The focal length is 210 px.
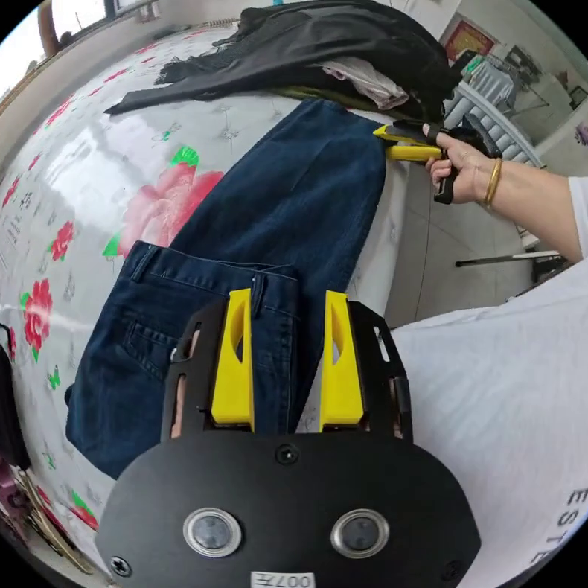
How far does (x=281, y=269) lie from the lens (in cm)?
26.4

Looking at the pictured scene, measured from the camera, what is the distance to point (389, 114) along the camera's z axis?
0.397 meters

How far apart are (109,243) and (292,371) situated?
1.200 ft

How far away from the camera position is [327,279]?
0.878 ft

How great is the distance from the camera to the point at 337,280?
0.877ft

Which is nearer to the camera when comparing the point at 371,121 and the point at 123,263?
the point at 123,263

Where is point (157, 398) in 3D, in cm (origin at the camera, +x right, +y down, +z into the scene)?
(-16.0, 12.3, 19.7)

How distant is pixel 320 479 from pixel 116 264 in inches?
14.95

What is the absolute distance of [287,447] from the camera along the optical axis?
0.161ft

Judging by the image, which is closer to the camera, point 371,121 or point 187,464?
point 187,464

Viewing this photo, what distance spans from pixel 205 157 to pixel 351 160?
10.68 inches

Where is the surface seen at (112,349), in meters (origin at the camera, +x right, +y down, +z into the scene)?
(-0.237, 0.073, 0.207)

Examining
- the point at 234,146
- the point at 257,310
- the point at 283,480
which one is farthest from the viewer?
the point at 234,146

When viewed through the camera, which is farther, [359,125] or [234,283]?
[359,125]

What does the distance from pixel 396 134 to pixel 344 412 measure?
1.502 ft

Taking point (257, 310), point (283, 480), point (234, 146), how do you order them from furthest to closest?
point (234, 146) → point (257, 310) → point (283, 480)

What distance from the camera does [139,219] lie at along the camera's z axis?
0.286 metres

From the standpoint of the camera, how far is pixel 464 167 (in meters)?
0.234

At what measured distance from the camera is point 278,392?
0.670 feet

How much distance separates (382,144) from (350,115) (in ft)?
0.379

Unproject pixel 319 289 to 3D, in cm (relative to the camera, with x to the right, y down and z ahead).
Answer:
(3.2, -0.5, 26.3)

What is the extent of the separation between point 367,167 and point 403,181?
111 millimetres

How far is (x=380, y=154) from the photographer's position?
0.328m
